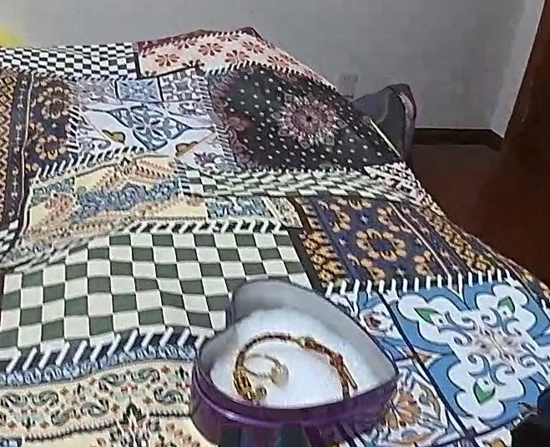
> Depth reading at the point at (x=163, y=206), in centimetres?
39.4
> Estimate how far from the lens the point at (x=310, y=272) is. Answer in centimetres.
35.6
> Report the depth value at the point at (x=117, y=398). Answer in centimetres.
23.9
> Of the point at (x=269, y=429) and the point at (x=386, y=109), which lies nearer to the camera?
point at (x=269, y=429)
